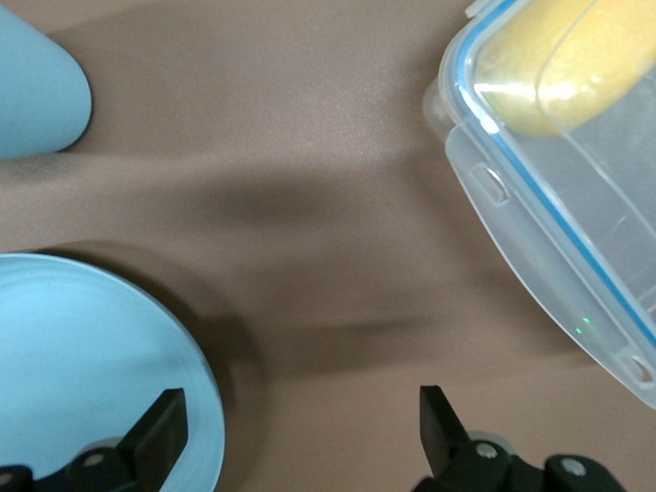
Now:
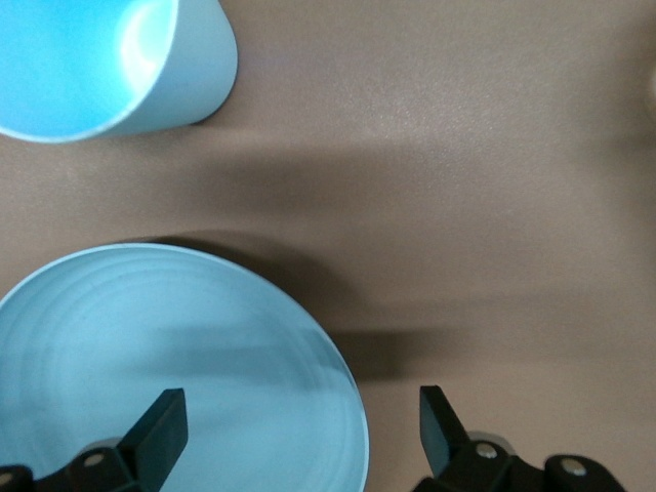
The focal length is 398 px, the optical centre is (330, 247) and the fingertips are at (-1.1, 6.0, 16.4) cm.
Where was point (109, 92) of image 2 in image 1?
out of view
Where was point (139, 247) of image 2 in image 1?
[26, 257]
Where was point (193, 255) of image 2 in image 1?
[73, 266]
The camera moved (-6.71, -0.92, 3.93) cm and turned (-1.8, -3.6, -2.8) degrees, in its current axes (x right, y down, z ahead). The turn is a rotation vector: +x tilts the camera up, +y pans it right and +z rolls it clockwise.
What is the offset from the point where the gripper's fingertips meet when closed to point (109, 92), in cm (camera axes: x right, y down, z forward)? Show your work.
Match in image 1: out of view, so can't triangulate
Estimated depth ≈ 16.6 cm
Right of the camera = (x − centre x) × depth ÷ focal length = (109 − 330) × 16.6 ÷ 398 = -9.2 cm
Down from the camera = (y − centre y) × depth ÷ focal length = (92 − 247) × 16.6 ÷ 398 = -6.5 cm
Offset = (right, down, depth) − fingertips = (-9.2, -6.5, 16.6) − (-1.1, 6.0, 16.4) = (-8.1, -12.5, 0.2) cm
Between the fingers? no
